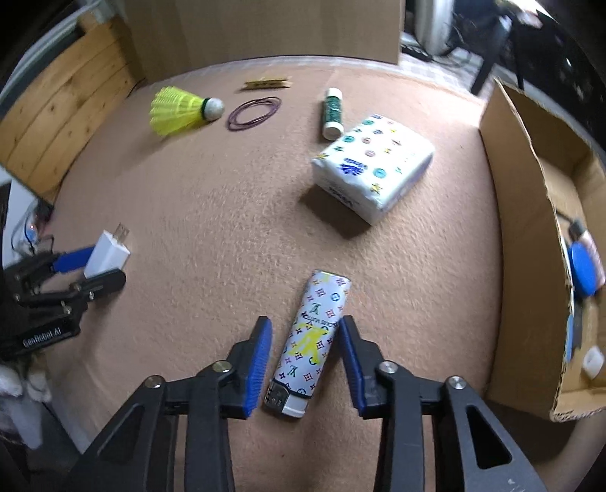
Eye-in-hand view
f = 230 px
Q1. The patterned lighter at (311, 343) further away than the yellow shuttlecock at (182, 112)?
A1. no

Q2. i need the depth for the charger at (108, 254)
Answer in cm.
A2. 14.5 cm

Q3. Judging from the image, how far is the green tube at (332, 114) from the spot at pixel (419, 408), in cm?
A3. 20.2 cm

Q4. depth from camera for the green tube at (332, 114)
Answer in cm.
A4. 16.6 cm

